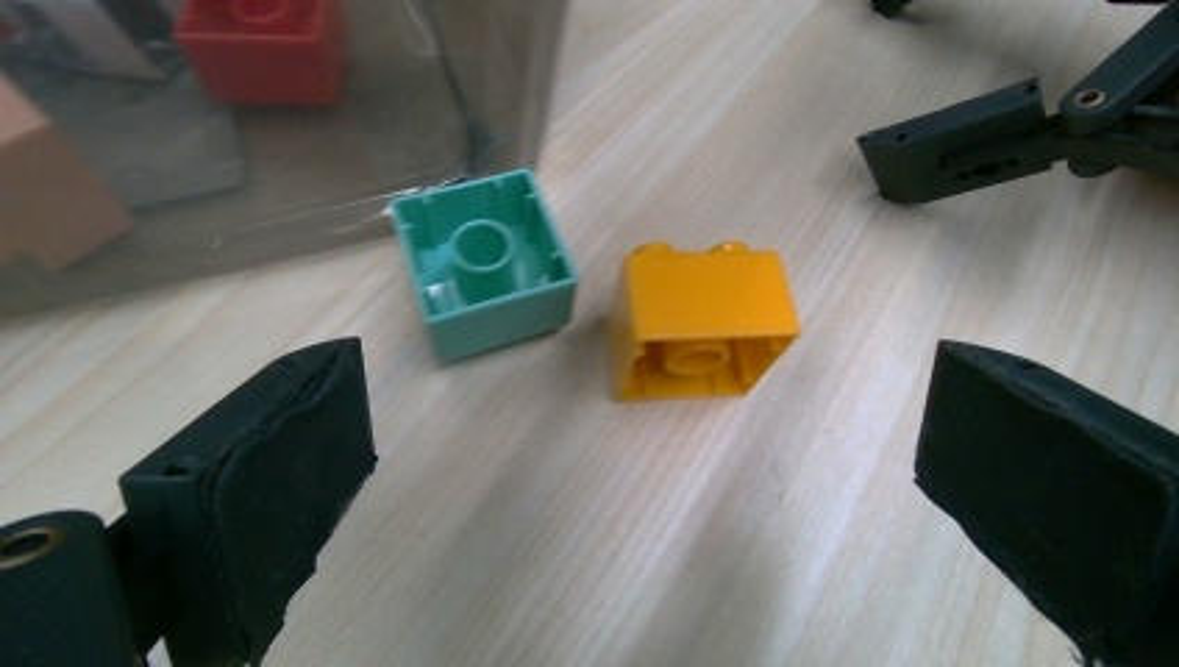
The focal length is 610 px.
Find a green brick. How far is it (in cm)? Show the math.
Pixel: (479, 279)
Edges: (465, 181), (512, 344)
Apparent span = sqrt((512 - 465)**2 + (344 - 181)**2) = 170 px
True span ~ 3.7 cm
Distance = focal length * true span / apparent span = 610 * 3.7 / 170 = 13.3 cm
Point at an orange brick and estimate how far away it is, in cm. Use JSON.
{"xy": [702, 318], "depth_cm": 11.3}
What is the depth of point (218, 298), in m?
0.14
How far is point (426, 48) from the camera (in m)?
0.18
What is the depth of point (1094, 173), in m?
0.14
